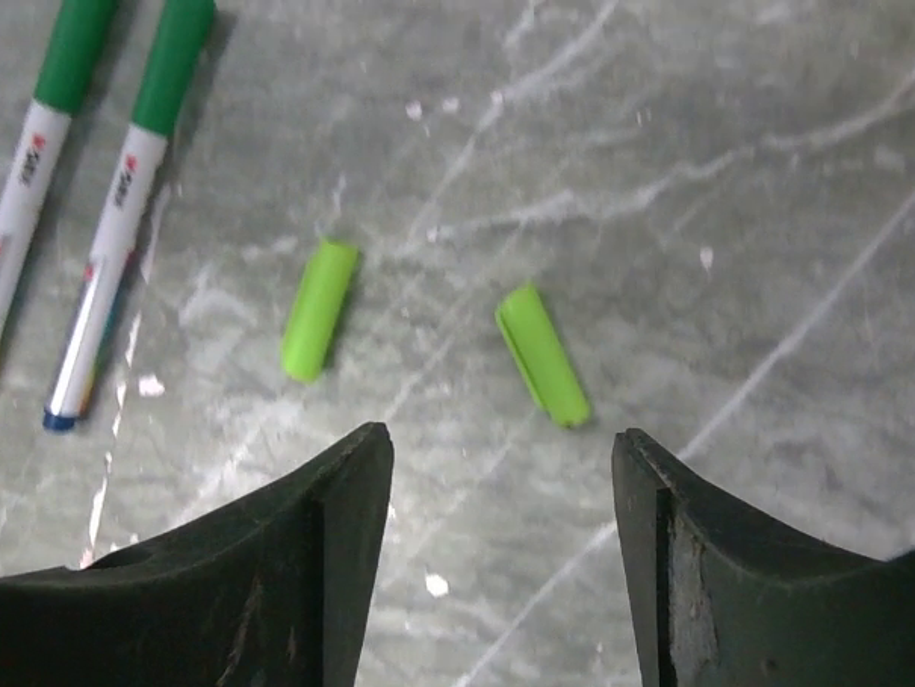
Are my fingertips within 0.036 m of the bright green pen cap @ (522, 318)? no
